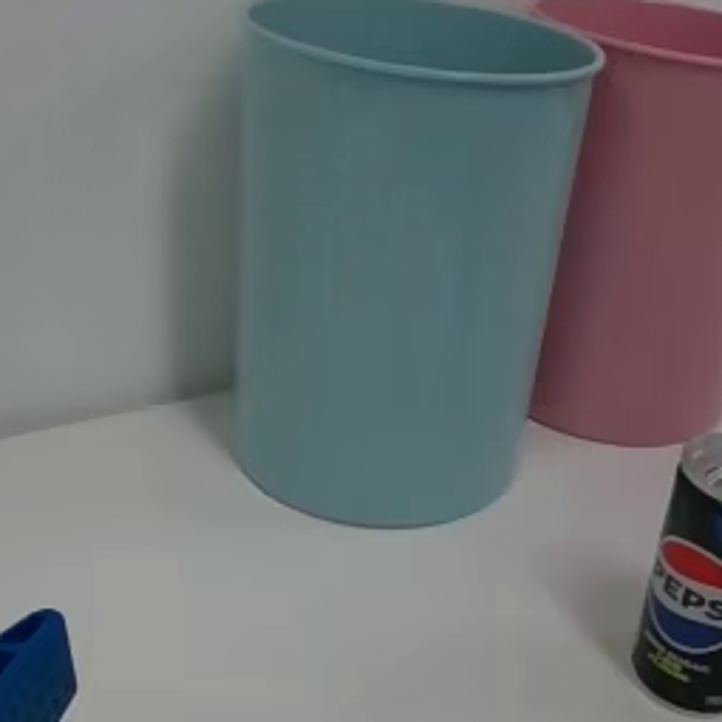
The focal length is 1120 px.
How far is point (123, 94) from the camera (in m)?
0.514
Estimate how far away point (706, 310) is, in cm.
58.9
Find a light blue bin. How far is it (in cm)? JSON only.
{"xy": [400, 210], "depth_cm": 44.5}
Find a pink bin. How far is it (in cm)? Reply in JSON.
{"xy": [686, 154], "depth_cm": 54.4}
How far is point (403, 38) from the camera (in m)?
0.567
